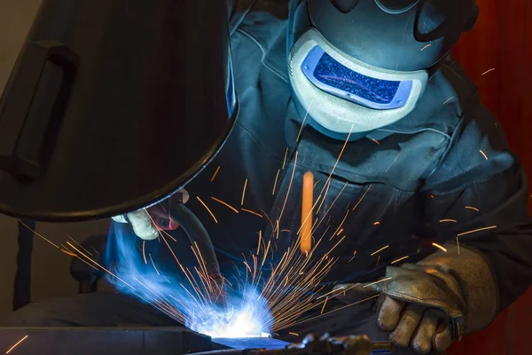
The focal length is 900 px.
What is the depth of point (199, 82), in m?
0.807
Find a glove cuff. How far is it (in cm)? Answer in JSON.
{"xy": [469, 283], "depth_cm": 110.3}
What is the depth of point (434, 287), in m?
1.058
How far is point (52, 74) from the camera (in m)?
0.770
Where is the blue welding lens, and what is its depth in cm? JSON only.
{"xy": [354, 82], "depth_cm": 110.2}
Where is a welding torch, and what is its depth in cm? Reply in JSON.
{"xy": [195, 235], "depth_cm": 97.9}
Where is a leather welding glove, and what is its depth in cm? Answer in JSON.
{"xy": [153, 216], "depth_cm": 95.4}
